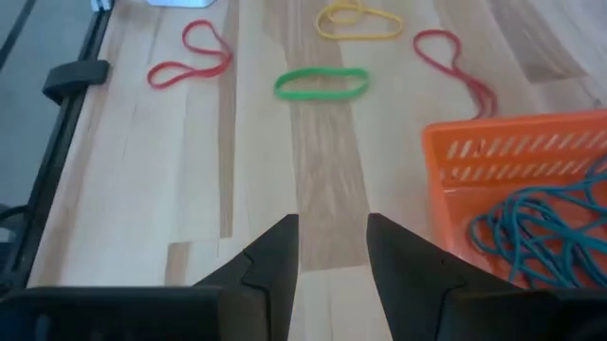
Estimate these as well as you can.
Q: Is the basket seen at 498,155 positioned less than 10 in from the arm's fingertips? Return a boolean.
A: True
